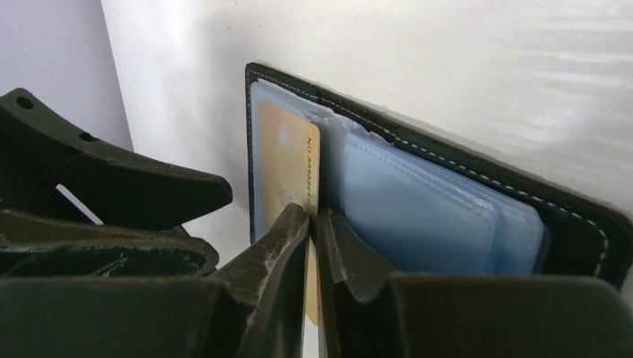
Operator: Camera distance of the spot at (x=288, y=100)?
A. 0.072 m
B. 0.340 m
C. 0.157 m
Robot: C
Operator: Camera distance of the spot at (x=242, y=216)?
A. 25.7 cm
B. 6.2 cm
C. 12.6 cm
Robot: A
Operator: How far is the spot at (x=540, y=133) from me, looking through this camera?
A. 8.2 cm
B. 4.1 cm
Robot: A
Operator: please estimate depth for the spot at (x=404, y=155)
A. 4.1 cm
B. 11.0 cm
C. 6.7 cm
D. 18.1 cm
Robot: B
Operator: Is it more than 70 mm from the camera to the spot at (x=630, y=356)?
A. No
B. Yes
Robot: A
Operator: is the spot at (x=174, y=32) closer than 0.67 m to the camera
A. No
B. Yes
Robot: B
